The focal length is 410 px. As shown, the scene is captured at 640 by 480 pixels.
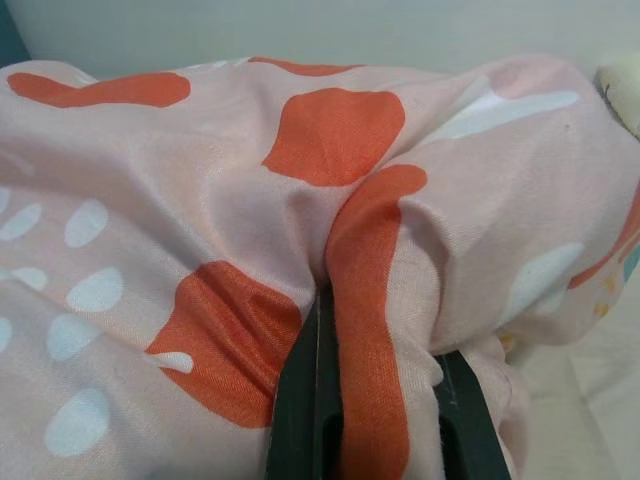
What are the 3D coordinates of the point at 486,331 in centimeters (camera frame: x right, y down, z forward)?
(3.0, 1.7, 7.3)

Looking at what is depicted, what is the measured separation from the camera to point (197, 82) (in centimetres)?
12.6

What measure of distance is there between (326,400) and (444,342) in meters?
0.023

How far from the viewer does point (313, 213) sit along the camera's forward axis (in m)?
0.092

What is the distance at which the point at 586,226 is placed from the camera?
0.078m

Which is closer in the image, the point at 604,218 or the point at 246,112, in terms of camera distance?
the point at 604,218

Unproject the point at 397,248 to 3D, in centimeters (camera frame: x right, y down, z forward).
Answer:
(1.4, 0.2, 7.2)

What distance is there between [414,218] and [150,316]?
0.062m

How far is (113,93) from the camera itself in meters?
0.115

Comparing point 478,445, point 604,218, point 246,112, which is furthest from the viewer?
point 246,112

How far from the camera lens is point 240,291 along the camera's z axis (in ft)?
0.299

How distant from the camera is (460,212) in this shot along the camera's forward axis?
0.070 m

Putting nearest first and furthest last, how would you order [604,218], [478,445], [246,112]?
1. [478,445]
2. [604,218]
3. [246,112]

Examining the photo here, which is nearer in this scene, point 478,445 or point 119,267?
point 478,445

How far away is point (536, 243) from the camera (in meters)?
0.074

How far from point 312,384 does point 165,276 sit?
4.5cm

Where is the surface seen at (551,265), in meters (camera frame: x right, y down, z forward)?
(0.042, 0.006, 0.074)

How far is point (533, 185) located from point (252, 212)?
58mm

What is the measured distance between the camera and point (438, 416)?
0.202 ft

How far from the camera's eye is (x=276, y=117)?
10.8 centimetres

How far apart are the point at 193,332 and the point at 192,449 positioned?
0.95 inches

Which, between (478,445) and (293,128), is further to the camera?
(293,128)

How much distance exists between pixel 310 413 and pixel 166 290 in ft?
0.155
